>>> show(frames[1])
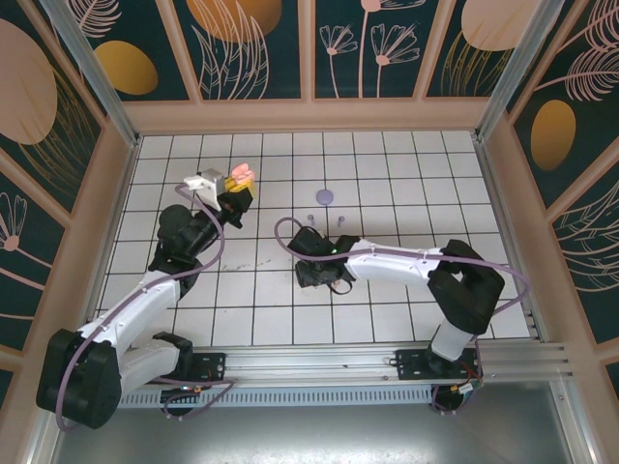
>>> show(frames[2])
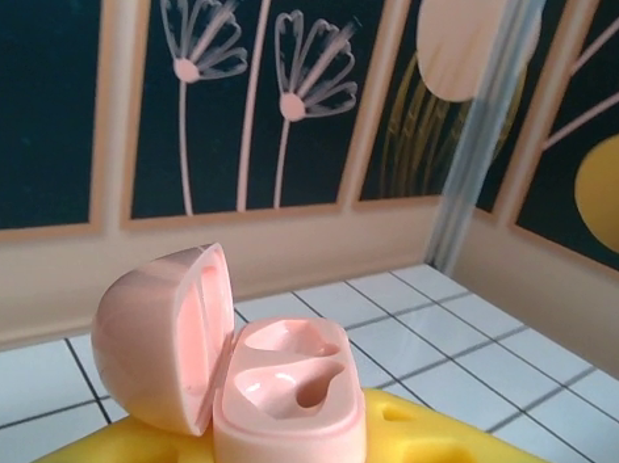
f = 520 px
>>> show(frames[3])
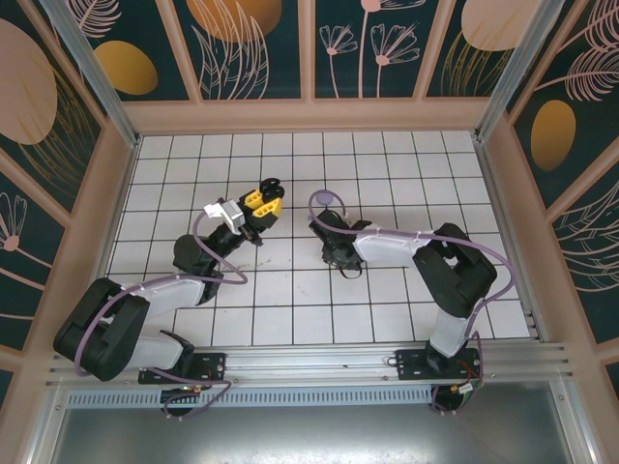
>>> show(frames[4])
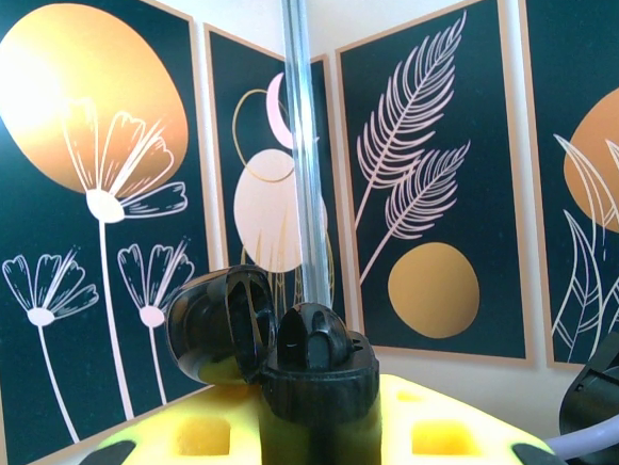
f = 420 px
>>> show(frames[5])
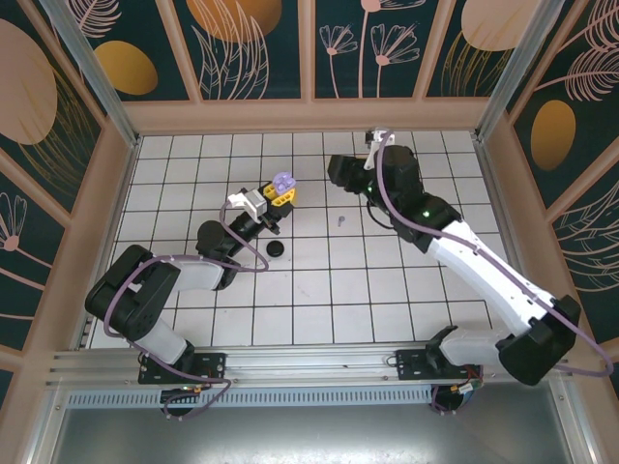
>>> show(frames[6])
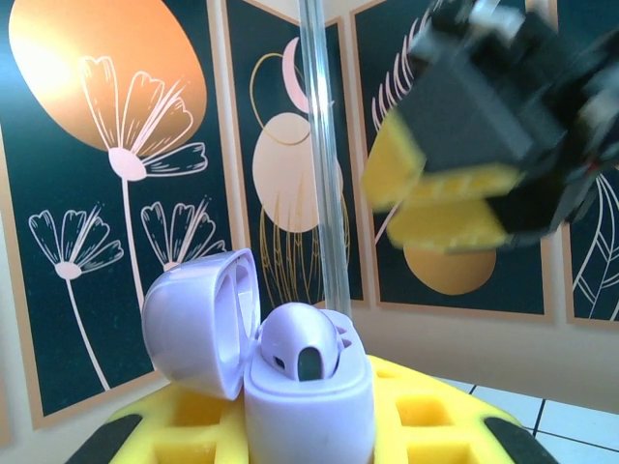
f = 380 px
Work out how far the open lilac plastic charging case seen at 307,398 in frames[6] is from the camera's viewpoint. I'd say 5.5 centimetres.
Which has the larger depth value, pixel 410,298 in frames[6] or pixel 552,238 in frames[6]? The more distant is pixel 410,298 in frames[6].
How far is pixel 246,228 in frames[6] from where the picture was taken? About 70.0 centimetres from the camera.
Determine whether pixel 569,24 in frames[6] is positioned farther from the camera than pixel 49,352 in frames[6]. Yes
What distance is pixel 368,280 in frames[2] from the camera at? Its depth is about 79.9 centimetres.
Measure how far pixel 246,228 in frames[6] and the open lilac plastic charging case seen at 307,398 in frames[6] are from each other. It comes to 65.6 centimetres.
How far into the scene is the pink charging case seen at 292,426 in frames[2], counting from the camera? 6.2 centimetres from the camera.
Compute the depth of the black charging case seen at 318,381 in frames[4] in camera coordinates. About 6.4 centimetres from the camera.
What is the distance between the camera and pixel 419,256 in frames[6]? About 76.6 centimetres.
